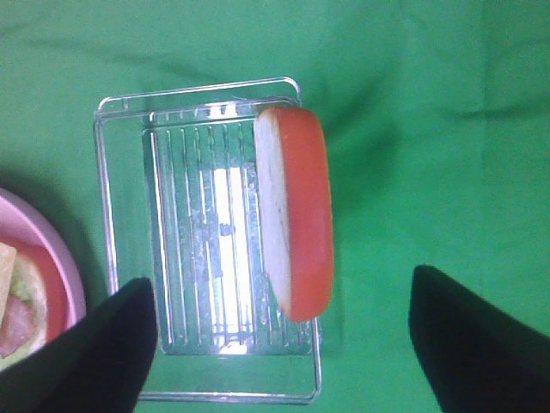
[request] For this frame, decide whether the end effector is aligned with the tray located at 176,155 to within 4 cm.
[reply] no
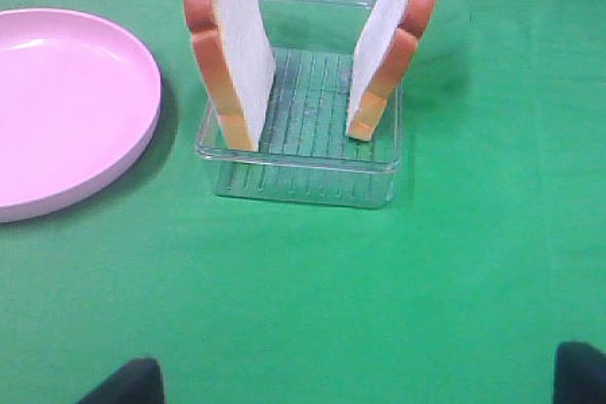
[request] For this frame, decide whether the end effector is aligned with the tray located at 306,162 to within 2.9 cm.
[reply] no
